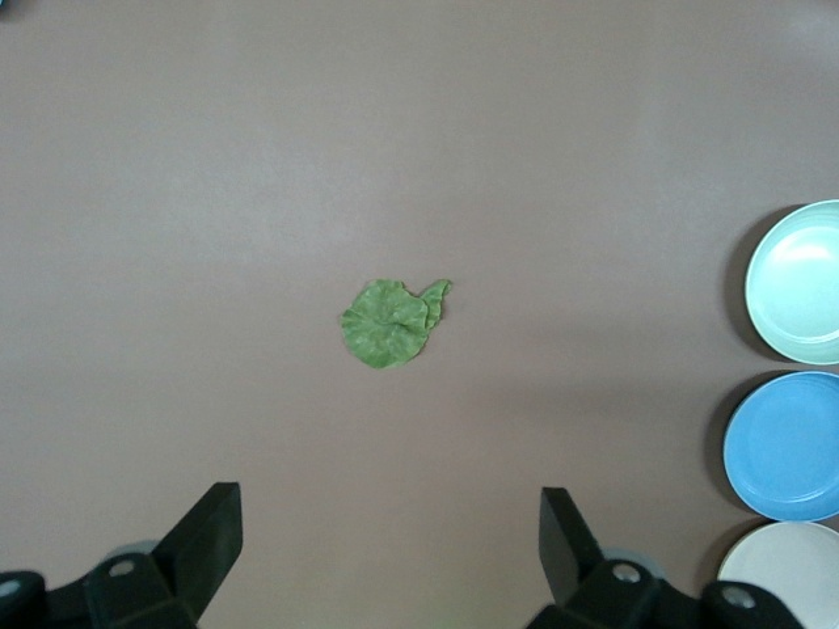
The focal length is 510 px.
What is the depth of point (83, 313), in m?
0.647
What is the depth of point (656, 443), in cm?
65.5
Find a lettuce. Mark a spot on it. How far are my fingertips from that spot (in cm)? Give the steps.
Where the fingertips would meet: pixel (391, 512), depth ≈ 16.4 cm
Lettuce: pixel (391, 321), depth ≈ 63.6 cm
Forward = object depth − fingertip depth = 63.6 − 16.4 = 47.2 cm
Right of the fingertips ≈ -3.0 cm
Down from the fingertips ≈ -6.0 cm
Straight-line distance = √(forward² + right² + down²) = √(47.2² + (-3.0)² + (-6.0)²) = 47.7 cm
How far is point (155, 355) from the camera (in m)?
0.653
